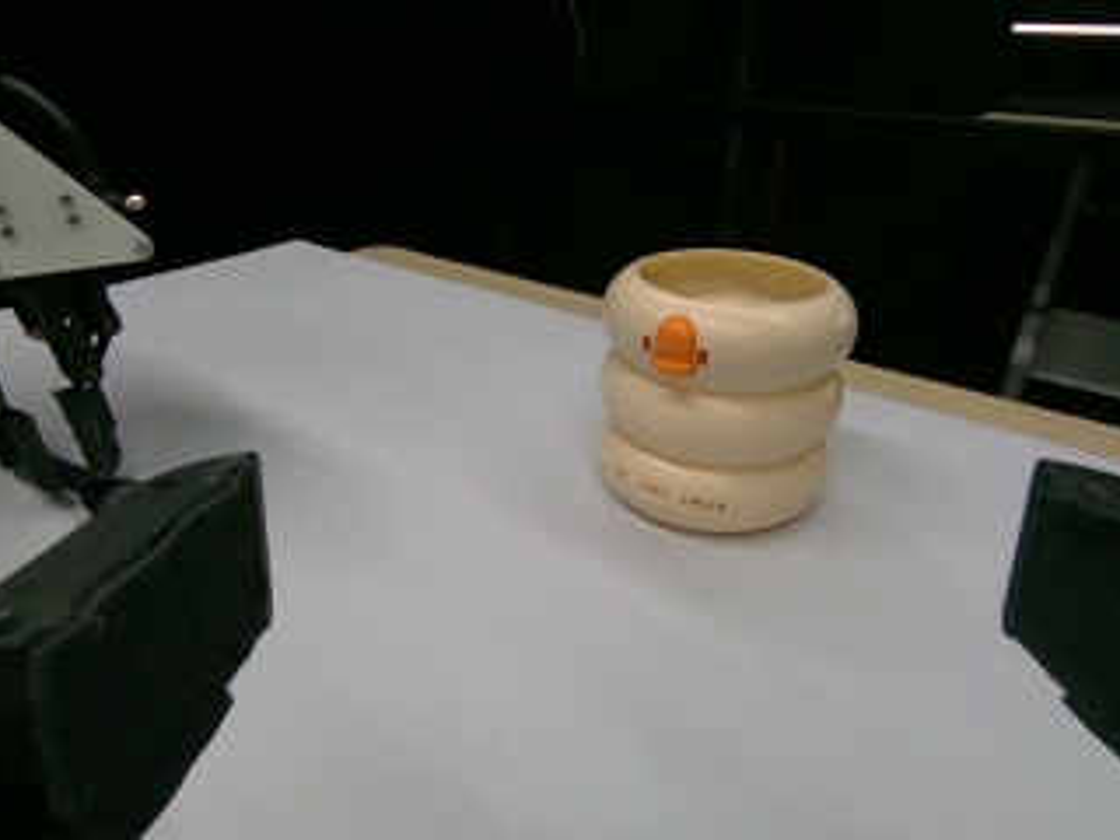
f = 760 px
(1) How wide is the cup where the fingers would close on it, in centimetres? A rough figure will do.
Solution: 9 cm
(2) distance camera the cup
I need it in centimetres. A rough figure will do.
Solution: 28 cm
